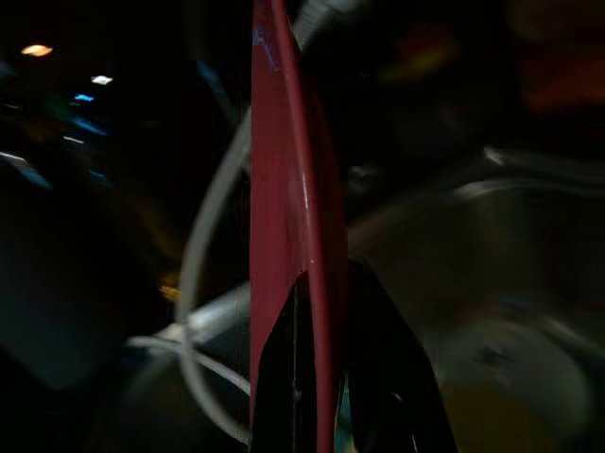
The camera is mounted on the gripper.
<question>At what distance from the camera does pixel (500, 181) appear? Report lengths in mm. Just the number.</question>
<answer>434</answer>
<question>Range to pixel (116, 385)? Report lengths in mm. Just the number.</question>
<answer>419</answer>
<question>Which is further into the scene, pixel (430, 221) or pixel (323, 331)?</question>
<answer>pixel (430, 221)</answer>
